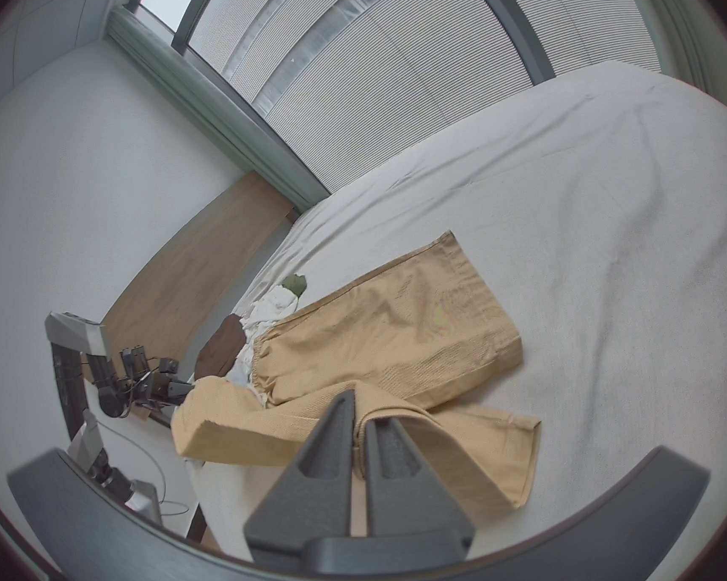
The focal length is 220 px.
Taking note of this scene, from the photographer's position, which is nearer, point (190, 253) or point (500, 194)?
point (500, 194)

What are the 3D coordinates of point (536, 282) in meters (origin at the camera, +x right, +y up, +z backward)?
(0.184, 0.007, -0.196)

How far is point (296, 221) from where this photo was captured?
139.1 cm

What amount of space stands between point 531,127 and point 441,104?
69.9 cm

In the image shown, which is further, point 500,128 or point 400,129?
point 400,129

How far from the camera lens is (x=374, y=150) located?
1.101 meters

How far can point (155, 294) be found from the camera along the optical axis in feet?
2.488

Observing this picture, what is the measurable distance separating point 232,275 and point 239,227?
0.954 ft

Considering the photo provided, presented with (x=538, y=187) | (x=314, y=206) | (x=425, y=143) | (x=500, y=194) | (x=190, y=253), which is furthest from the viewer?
(x=314, y=206)

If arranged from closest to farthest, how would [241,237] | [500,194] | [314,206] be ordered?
[500,194] < [241,237] < [314,206]

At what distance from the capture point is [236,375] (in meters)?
0.499

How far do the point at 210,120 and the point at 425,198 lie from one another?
1441mm

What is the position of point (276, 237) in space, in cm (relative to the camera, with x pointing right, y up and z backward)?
(-57.7, 35.3, -137.2)

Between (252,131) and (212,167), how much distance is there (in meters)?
0.371

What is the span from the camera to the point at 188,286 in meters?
0.876

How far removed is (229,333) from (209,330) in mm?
458

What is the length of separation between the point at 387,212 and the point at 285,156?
3.287 ft

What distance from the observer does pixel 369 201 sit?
27.65 inches

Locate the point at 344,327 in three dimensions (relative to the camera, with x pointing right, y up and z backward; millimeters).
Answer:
(-30, -58, -340)

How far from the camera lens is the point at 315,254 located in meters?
0.709

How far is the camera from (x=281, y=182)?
1.270m

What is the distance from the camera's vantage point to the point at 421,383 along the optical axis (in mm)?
187
